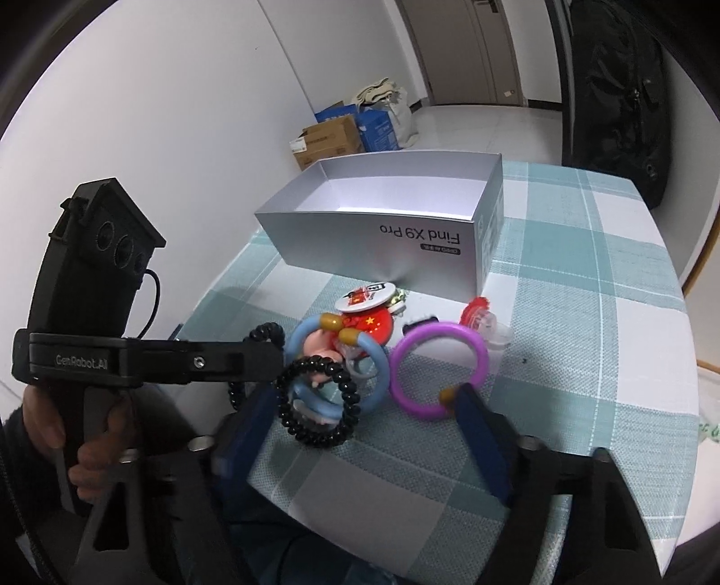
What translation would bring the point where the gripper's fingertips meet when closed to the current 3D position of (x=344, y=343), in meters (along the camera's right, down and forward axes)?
(-0.013, -0.020, 0.013)

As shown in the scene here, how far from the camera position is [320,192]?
0.873 ft

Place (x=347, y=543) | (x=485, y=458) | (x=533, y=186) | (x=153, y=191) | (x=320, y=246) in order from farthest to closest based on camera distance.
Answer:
(x=153, y=191) → (x=533, y=186) → (x=320, y=246) → (x=347, y=543) → (x=485, y=458)

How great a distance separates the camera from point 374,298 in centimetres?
17.1

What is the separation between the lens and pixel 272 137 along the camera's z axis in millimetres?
979

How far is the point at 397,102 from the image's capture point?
118.1 centimetres

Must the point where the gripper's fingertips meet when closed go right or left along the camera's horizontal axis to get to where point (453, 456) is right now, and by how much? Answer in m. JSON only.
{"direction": "right", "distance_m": 0.040}

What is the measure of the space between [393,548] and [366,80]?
2.041m

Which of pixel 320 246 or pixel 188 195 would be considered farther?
pixel 188 195

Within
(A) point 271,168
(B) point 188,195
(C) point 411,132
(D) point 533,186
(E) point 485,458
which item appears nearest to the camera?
(E) point 485,458

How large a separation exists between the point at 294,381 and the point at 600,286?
202 mm

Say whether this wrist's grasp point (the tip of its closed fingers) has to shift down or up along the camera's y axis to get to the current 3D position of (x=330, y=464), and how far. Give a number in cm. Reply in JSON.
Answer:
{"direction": "down", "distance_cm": 4.4}

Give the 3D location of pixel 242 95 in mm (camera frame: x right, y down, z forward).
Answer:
(-506, -877, 779)

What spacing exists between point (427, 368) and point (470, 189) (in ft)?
0.485

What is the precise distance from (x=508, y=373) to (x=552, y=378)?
0.026 m

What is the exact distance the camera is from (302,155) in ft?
3.358

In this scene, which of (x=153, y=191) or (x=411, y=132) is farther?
(x=411, y=132)

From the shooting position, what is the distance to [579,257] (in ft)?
0.514

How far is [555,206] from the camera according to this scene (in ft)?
0.644

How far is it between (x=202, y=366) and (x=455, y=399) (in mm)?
107

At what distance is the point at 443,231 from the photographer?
0.133m

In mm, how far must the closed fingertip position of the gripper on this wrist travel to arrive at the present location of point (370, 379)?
25

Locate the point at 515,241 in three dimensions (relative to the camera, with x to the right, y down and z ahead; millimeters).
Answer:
(114, -54, 187)

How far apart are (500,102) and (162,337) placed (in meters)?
2.744

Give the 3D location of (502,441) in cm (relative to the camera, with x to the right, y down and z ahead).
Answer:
(4.1, 3.9, 7.0)

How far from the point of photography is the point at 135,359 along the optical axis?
0.242 ft
